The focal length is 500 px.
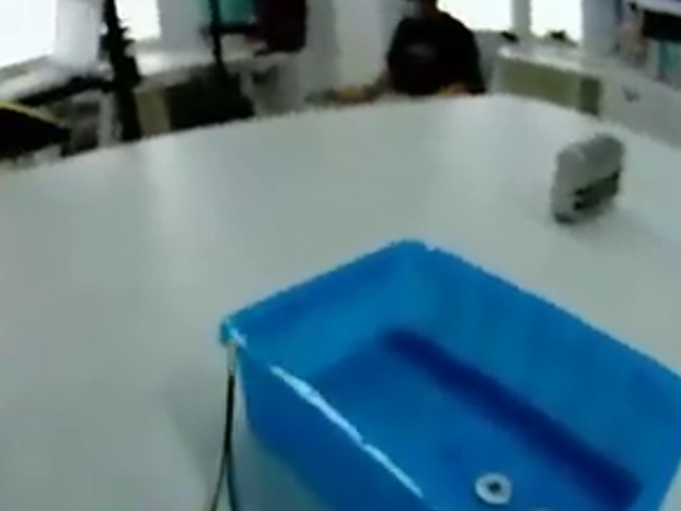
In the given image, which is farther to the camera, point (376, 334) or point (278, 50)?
point (278, 50)

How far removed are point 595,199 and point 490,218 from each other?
117 mm

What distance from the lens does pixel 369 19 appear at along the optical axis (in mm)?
3603

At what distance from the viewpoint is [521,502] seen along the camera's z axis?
174mm

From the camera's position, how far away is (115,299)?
0.978 ft

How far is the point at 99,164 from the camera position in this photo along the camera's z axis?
593mm

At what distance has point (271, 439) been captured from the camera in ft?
0.637

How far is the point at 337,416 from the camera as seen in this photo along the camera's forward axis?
151 millimetres

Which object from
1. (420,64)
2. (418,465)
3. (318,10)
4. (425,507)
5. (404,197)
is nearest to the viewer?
(425,507)

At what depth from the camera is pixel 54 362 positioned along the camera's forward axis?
238mm

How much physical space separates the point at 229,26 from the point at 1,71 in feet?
8.850

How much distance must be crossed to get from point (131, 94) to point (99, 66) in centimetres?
18.4

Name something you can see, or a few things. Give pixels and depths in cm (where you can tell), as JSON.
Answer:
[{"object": "container", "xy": [465, 432], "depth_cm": 20.9}, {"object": "thin tweezers", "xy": [227, 435]}]

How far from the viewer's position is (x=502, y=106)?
98.1cm

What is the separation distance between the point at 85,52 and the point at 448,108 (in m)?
0.660

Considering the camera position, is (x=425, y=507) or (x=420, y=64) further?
(x=420, y=64)

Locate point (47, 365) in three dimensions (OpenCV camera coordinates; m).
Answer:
(-0.160, 0.061, 0.234)

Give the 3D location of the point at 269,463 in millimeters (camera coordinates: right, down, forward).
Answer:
(-27, 86, 192)
